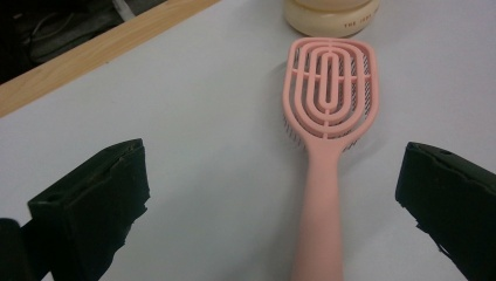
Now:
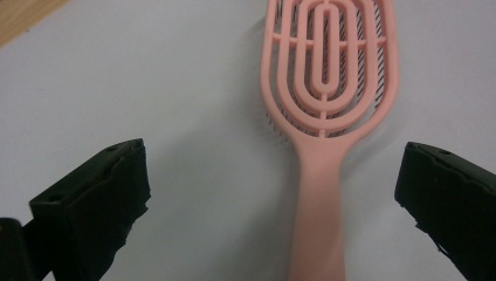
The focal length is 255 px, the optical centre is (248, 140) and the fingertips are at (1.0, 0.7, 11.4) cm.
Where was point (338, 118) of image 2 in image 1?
[337, 126]
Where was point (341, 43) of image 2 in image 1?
[339, 78]
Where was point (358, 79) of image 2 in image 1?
[352, 100]
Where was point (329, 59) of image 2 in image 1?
[331, 87]
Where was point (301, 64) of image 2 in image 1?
[311, 90]
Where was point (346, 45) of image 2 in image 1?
[343, 79]
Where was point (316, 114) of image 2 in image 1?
[321, 123]
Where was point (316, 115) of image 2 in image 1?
[321, 123]
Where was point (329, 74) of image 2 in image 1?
[331, 97]
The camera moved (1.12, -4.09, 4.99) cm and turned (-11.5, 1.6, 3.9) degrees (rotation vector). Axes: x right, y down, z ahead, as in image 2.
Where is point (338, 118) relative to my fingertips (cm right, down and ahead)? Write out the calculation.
In image 1: (337, 126)
Lens distortion: small
Corrected for the turn = (337, 126) rotated by (11.5, -1.6, -3.9) degrees = (329, 68)
Parallax in y = 68 − 118 = -50 px
Pixels from centre = 68 − 140 = -72 px
Depth = (focal length × move down − pixels from centre × move ahead) / parallax = (255 × (-4.09) − (-72) × 4.99) / (-50) = (-1042.95 − (-359.28)) / (-50) = -683.67 / (-50) = 13.7 cm
Right of the camera = (x − centre x) × depth / focal length = (338 − 248) × 13.7 / 255 = 4.8 cm
Down from the camera = (y − centre y) × depth / focal length = (118 − 140) × 13.7 / 255 = -1.2 cm
From the fingertips = (right, down, depth) − fingertips = (4.8, -1.2, 13.7) − (1.0, 0.7, 11.4) = (3.8, -1.9, 2.3) cm
Would closing now pinch that exact spot? no
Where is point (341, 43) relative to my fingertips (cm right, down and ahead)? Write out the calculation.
In image 1: (339, 78)
Lens distortion: small
Corrected for the turn = (339, 78) rotated by (11.5, -1.6, -3.9) degrees = (331, 15)
Parallax in y = 15 − 43 = -28 px
Pixels from centre = 15 − 140 = -125 px
Depth = (focal length × move down − pixels from centre × move ahead) / parallax = (255 × (-4.09) − (-125) × 4.99) / (-28) = (-1042.95 − (-623.75)) / (-28) = -419.2 / (-28) = 15.0 cm
Right of the camera = (x − centre x) × depth / focal length = (341 − 248) × 15.0 / 255 = 5.5 cm
Down from the camera = (y − centre y) × depth / focal length = (43 − 140) × 15.0 / 255 = -5.7 cm
From the fingertips = (right, down, depth) − fingertips = (5.5, -5.7, 15.0) − (1.0, 0.7, 11.4) = (4.5, -6.4, 3.6) cm
Would closing now pinch that exact spot? no
